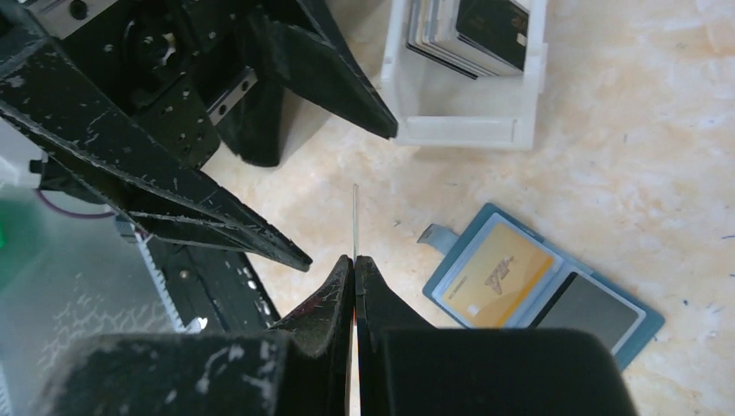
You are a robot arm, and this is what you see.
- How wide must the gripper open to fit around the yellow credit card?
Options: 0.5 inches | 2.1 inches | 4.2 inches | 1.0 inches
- 2.1 inches
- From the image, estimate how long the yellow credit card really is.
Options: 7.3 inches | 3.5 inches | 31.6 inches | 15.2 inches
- 3.5 inches
